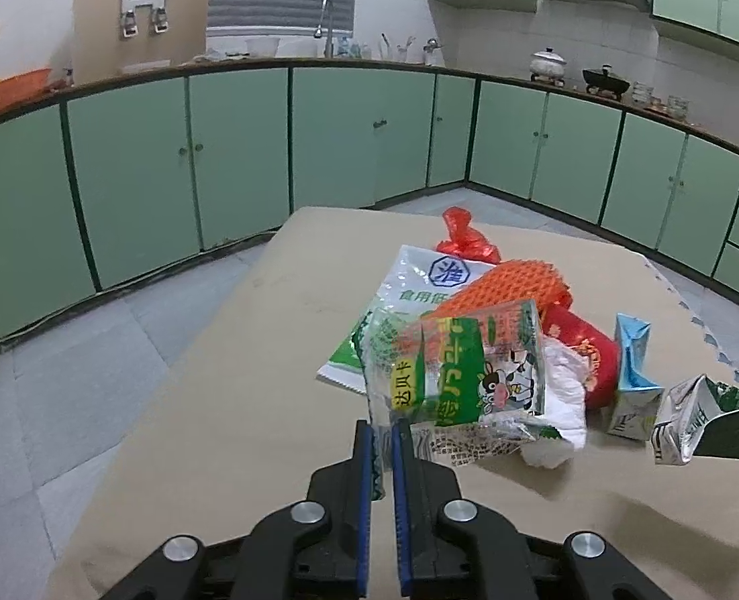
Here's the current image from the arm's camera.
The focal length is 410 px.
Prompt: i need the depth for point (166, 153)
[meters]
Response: 1.243 meters

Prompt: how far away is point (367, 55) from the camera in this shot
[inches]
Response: 87.5 inches

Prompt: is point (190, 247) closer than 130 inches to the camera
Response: yes

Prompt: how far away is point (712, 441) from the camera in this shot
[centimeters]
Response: 14.6 centimeters

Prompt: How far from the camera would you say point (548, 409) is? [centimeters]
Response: 24.3 centimeters

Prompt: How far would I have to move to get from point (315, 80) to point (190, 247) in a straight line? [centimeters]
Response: 84.0 centimeters

